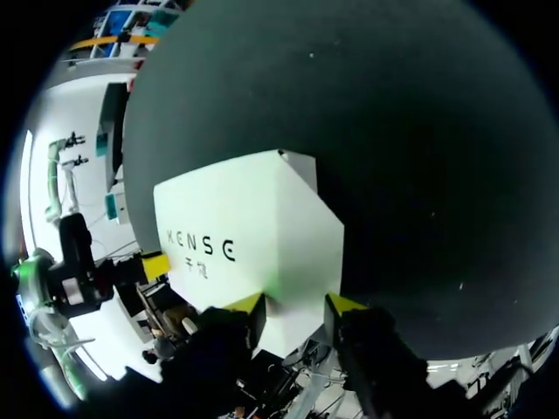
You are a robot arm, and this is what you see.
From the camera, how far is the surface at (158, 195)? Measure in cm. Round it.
approx. 18 centimetres
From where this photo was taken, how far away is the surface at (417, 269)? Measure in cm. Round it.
approx. 10 centimetres
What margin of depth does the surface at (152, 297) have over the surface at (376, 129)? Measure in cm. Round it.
approx. 165 centimetres
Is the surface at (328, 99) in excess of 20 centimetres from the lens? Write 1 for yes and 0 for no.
0
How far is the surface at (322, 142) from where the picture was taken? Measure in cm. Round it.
approx. 12 centimetres
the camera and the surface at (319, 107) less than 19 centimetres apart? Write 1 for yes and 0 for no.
1
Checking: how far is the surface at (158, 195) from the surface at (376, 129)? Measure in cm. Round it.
approx. 24 centimetres
